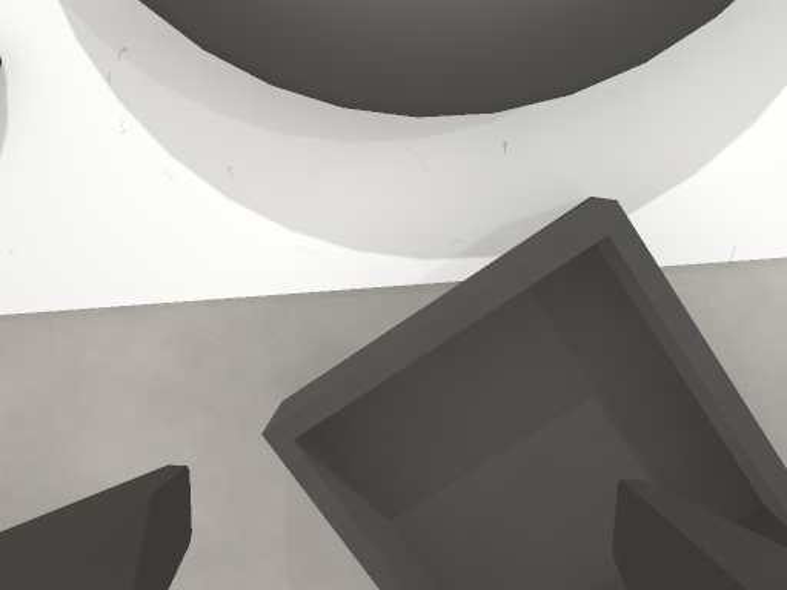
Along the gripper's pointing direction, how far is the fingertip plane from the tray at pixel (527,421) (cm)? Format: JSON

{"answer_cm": 8.8}

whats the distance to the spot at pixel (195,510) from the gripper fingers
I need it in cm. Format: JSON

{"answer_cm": 13.1}

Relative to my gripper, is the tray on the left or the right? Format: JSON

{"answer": "right"}

